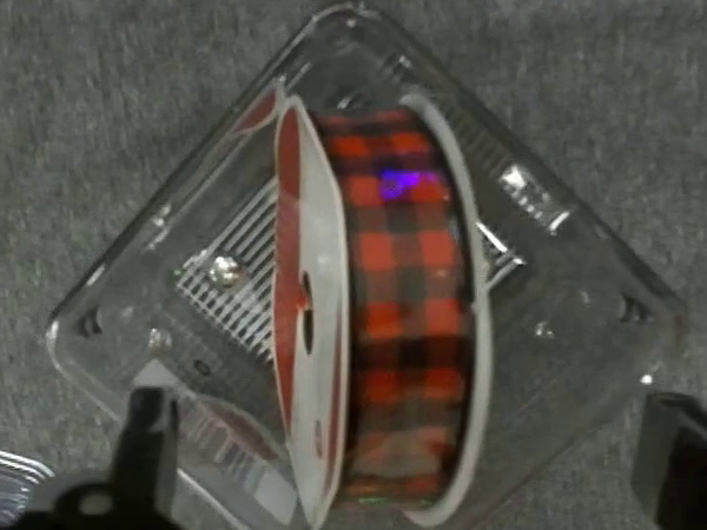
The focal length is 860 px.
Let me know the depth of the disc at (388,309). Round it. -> Around 15 cm
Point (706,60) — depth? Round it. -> Around 25 cm
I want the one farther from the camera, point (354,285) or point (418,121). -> Point (418,121)
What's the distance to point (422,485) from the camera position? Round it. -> Around 17 cm
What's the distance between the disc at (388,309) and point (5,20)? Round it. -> Around 16 cm
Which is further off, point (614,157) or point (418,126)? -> Point (614,157)
